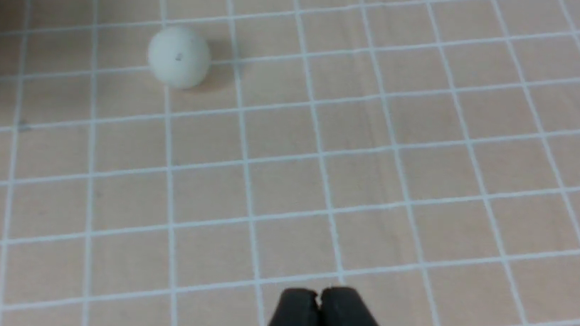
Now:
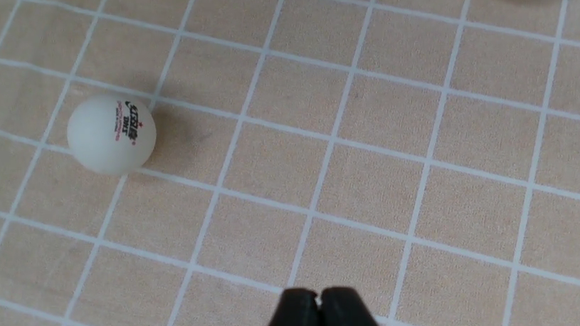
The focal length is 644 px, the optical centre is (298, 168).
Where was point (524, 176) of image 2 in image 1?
[245, 213]
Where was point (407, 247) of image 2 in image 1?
[173, 297]
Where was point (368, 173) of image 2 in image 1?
[126, 250]
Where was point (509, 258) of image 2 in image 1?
[251, 277]
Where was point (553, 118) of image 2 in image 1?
[253, 165]
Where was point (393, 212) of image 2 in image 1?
[153, 274]
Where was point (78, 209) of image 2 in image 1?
out of view
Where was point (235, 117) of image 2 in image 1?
out of view
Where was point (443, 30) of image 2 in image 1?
[154, 125]
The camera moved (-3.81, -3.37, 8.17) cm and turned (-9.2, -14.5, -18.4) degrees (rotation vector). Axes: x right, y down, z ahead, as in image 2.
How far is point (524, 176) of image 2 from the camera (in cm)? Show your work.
In image 1: (245, 213)
Lens distortion: small
With the camera's turn undone = (245, 213) rotated by (9.2, 14.5, 18.4) degrees = (412, 118)
Shift in x = 412 − 524 = -112 px
Pixels from centre = 412 − 298 = 114 px
Depth = (focal length × move right − pixels from centre × move ahead) ÷ shift = (644 × (-3.81) − 114 × 8.17) ÷ (-112) = (-2453.64 − 931.38) ÷ (-112) = -3385.02 ÷ (-112) = 30.2 cm
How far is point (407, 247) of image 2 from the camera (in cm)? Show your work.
In image 1: (173, 297)
Lens distortion: small
With the camera's turn undone = (173, 297) rotated by (9.2, 14.5, 18.4) degrees = (319, 173)
Shift in x = 319 − 407 = -88 px
Pixels from centre = 319 − 298 = 21 px
Depth = (focal length × move right − pixels from centre × move ahead) ÷ shift = (644 × (-3.81) − 21 × 8.17) ÷ (-88) = (-2453.64 − 171.57) ÷ (-88) = -2625.21 ÷ (-88) = 29.8 cm
